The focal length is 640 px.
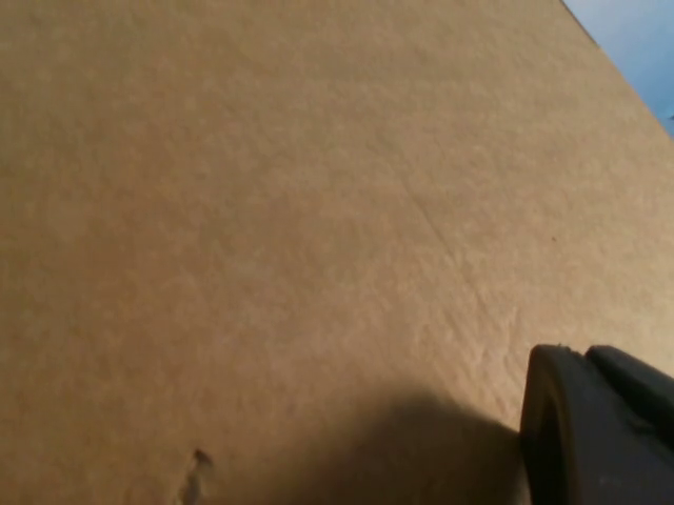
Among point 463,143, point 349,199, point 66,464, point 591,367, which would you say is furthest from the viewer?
point 463,143

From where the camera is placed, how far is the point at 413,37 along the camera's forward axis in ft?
0.62

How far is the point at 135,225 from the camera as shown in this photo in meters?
0.11

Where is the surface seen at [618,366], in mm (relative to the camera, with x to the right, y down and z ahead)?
(47, 17, 104)

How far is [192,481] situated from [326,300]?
4.2 centimetres

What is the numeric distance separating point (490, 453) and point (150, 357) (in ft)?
0.21

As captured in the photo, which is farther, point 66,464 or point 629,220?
point 629,220

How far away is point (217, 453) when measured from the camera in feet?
0.30

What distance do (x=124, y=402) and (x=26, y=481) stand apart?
1.5cm

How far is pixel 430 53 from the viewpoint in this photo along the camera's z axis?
190 mm

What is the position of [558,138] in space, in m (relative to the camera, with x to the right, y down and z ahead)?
(0.071, -0.038, 0.201)

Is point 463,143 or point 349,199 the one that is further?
point 463,143

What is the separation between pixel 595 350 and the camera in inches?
4.43

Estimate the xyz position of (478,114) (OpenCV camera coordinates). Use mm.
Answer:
(43, -42, 184)

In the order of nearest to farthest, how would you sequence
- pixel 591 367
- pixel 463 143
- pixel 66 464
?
pixel 66 464 < pixel 591 367 < pixel 463 143

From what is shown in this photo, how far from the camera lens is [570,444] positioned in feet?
0.27

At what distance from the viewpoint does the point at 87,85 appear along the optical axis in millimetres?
119

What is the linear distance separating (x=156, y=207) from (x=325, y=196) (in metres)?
0.04

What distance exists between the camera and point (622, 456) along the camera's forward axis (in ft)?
0.26

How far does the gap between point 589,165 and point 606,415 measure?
130 mm

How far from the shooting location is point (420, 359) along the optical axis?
0.12 m

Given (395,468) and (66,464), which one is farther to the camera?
(395,468)

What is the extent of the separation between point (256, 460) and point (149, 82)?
76 mm
